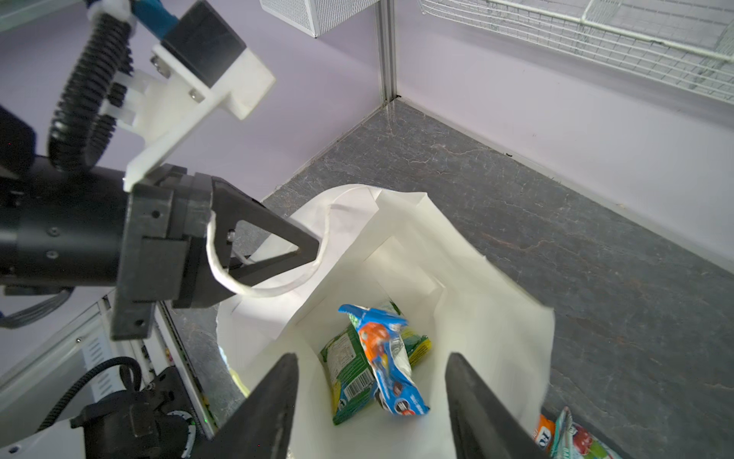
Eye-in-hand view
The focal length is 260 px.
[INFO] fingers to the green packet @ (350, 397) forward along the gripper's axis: 11.3 centimetres.
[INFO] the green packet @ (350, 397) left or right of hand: Left.
